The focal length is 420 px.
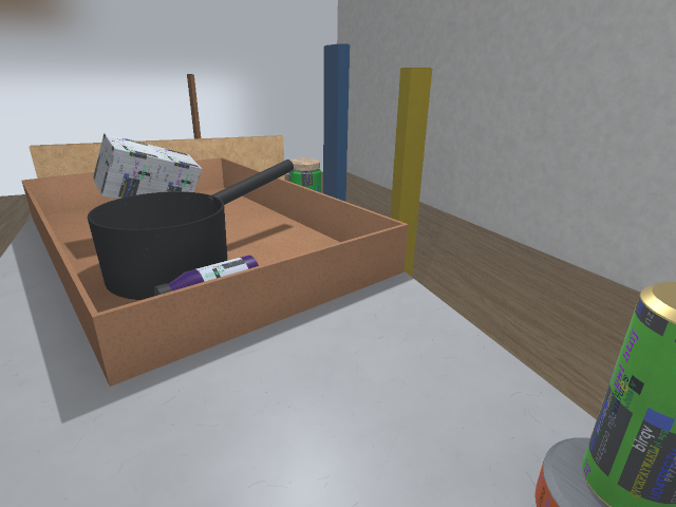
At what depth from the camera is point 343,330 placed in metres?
0.481

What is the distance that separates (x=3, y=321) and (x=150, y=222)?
0.226 metres

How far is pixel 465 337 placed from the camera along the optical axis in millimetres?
472

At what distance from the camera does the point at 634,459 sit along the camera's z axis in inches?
9.06

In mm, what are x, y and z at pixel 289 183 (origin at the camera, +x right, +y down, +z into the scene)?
(-91, -134, 800)

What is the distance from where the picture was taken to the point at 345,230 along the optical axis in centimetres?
70.0

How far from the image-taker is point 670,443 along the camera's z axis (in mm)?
216

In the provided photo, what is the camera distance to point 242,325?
1.525 feet

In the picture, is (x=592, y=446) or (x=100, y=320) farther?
(x=100, y=320)

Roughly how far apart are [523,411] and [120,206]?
1.872 feet

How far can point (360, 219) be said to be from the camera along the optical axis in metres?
0.664

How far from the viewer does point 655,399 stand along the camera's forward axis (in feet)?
0.705

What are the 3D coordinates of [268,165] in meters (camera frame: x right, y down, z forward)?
(-0.190, -0.242, 1.155)

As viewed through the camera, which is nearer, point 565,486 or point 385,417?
point 565,486

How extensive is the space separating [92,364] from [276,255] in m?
0.307

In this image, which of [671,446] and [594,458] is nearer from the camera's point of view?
[671,446]

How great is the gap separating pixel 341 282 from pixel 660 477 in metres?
0.370
